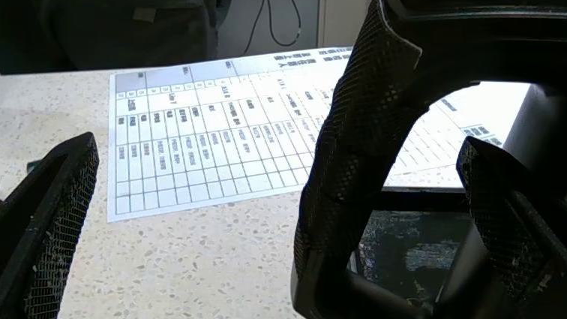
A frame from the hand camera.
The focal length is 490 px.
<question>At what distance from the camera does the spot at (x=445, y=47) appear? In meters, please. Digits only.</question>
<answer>0.113</answer>
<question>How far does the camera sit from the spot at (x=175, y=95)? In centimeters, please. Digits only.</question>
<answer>44.1</answer>
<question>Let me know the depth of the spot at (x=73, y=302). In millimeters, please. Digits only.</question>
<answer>261</answer>
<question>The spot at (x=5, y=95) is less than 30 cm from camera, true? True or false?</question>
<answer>False.</answer>
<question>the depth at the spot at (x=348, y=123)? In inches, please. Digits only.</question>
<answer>5.2</answer>
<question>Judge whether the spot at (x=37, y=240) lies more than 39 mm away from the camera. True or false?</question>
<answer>True.</answer>
